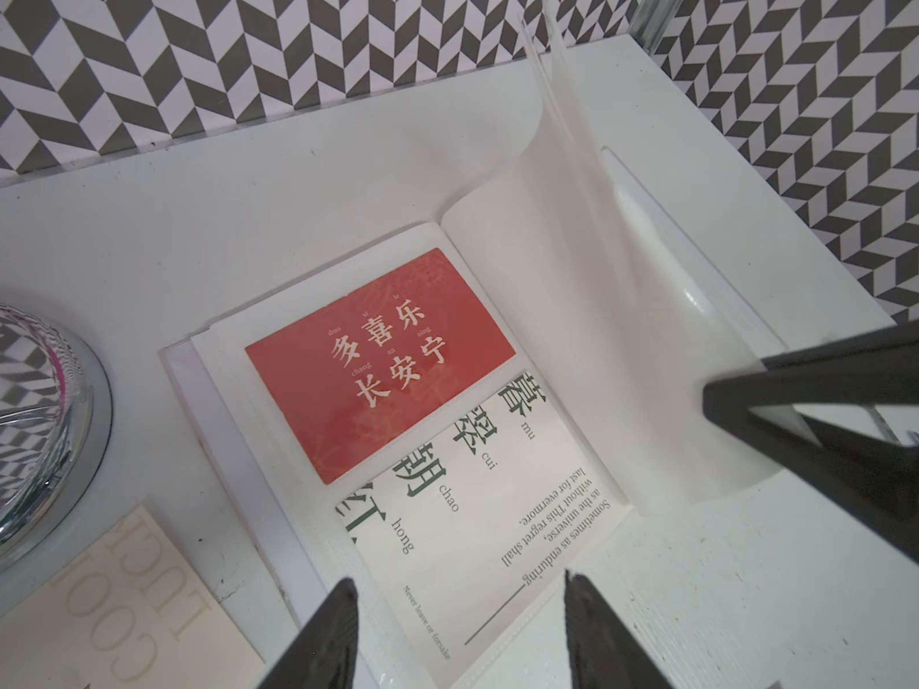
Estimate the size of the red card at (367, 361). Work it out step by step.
Actual size ≈ 15.8 cm
Opposite edges: (285, 417), (471, 291)
Size in the image = √((471 − 285)² + (417 − 291)²) = 225 px
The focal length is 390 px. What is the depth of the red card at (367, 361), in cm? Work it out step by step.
Depth = focal length × actual size / size in the image = 390 × 15.8 / 225 = 27.4 cm
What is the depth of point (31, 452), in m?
0.197
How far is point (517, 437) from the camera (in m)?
0.261
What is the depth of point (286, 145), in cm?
33.5
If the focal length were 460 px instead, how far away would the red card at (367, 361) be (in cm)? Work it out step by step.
Depth = focal length × actual size / size in the image = 460 × 15.8 / 225 = 32.3 cm
